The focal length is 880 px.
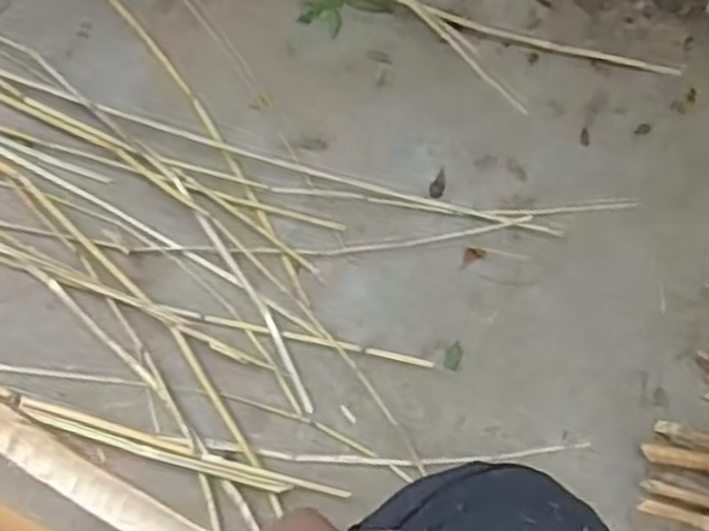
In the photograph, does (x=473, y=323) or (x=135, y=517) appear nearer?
(x=135, y=517)

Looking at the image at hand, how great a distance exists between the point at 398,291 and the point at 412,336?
2.27 inches

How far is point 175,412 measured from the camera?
36.84 inches

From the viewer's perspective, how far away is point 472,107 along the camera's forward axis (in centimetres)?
115.4

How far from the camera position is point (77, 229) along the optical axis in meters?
1.052

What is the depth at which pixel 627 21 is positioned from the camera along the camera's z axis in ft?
4.046

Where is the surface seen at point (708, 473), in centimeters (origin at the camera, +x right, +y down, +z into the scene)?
(36.5, 21.5, 87.2)

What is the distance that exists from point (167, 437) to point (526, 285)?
431mm

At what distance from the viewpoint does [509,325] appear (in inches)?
39.06

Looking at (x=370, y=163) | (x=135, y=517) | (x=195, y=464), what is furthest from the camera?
(x=370, y=163)

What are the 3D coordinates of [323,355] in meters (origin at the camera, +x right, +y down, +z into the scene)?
(-0.032, 0.100, 0.971)

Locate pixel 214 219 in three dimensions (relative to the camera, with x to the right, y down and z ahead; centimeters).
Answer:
(-15.9, -5.1, 104.1)

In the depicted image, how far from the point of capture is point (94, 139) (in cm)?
111.1

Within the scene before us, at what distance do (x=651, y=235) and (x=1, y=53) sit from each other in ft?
2.820

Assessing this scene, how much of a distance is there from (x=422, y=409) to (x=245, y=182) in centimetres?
35.7

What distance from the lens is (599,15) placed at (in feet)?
4.068

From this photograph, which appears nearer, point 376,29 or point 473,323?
point 473,323

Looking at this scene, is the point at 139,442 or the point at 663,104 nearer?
the point at 139,442

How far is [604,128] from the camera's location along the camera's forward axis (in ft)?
3.722

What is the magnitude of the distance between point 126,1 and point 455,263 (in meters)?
0.585

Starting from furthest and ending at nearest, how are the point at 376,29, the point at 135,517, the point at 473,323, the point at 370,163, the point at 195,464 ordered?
the point at 376,29, the point at 370,163, the point at 473,323, the point at 195,464, the point at 135,517

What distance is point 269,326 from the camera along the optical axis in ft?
3.209

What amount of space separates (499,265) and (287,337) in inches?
10.22
